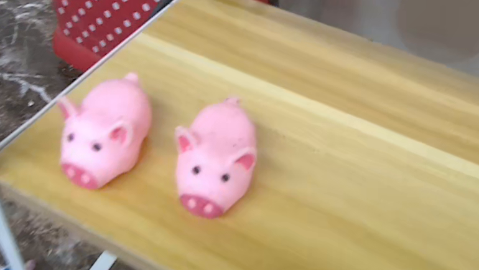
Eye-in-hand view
The true width of the pink pig located at (217, 146) is 30 mm.
Along its longest axis, the pink pig located at (217, 146) measures 44 mm.
